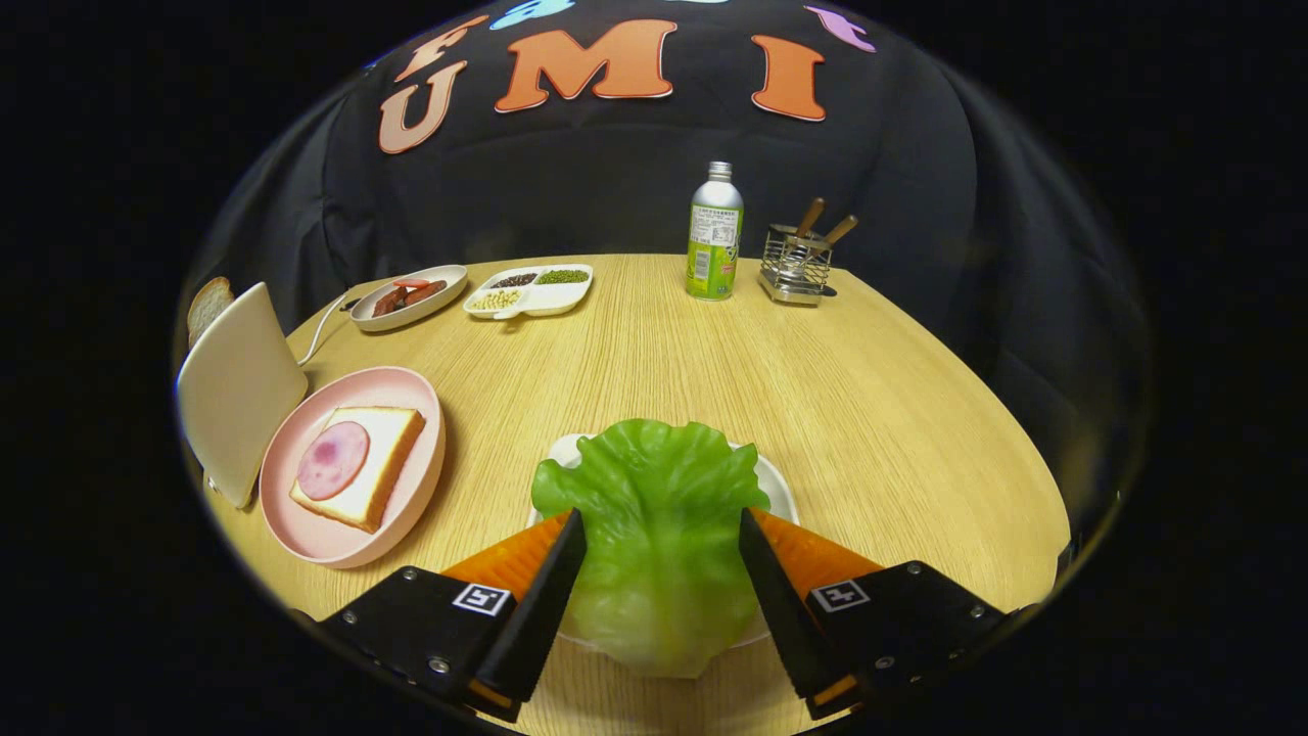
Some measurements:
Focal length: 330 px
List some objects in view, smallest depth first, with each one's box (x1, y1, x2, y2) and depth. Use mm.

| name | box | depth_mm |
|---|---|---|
| white divided plate | [526, 433, 800, 649] | 208 |
| green bottle | [687, 162, 744, 301] | 348 |
| white divided plate | [464, 264, 594, 320] | 402 |
| metal wire basket | [759, 224, 831, 305] | 416 |

